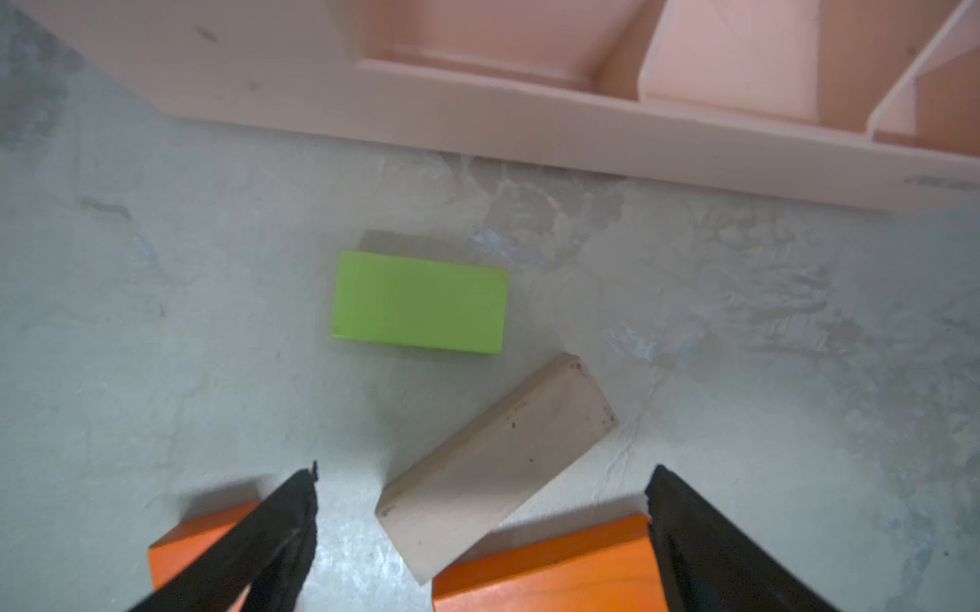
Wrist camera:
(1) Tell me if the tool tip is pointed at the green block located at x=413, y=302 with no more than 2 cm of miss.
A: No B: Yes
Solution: A
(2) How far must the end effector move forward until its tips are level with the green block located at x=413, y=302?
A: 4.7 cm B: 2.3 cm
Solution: A
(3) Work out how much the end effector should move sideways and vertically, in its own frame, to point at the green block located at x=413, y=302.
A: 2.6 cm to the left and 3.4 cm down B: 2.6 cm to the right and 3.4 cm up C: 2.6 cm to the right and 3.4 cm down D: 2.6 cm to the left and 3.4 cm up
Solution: D
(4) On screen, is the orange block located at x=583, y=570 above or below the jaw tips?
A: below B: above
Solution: A
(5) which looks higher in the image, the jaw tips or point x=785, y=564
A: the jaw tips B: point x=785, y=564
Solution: A
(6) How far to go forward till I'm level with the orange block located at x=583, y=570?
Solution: 1.1 cm
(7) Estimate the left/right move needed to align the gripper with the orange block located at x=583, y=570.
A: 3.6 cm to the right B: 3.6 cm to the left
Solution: A
